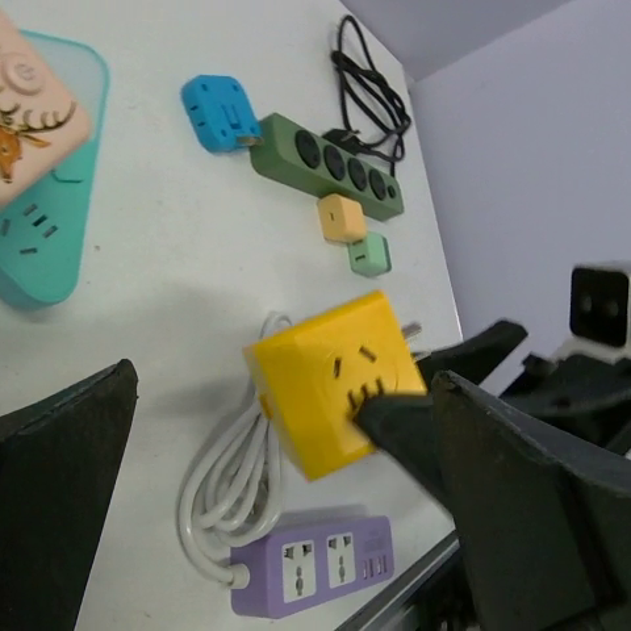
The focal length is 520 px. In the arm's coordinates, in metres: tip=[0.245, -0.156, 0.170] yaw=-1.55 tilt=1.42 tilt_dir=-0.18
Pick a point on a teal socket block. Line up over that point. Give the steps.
Teal socket block: pixel (371, 262)
Where the gripper would land: (14, 443)
Offset right in the picture ≈ 0.293 m
Offset up in the picture ≈ 0.233 m
Picture right, in the arm's axes = (cos(yaw), sin(yaw)) = (cos(-1.55), sin(-1.55)) = (0.021, -1.000)
Picture up, in the arm's axes = (-sin(yaw), cos(yaw)) = (1.000, 0.021)
Move = offset right × picture right + offset up × picture up = 0.293 × (0.021, -1.000) + 0.233 × (1.000, 0.021) = (0.239, -0.288) m
New position = tip + move = (0.245, -0.156) + (0.239, -0.288) = (0.484, -0.444) m
Distance to move = √(0.239² + (-0.288)²) = 0.374 m
Already lined up (within 0.02 m)? 0.374 ≥ 0.02, so no
